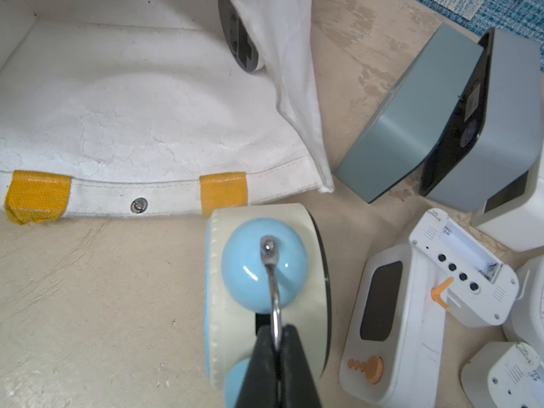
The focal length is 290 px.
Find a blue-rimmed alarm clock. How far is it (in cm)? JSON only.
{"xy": [237, 302], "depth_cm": 11.5}
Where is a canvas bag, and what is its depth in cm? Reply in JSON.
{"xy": [64, 70], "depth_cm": 28.5}
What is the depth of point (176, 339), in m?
0.215
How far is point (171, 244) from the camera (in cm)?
24.4
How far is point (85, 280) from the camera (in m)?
0.224
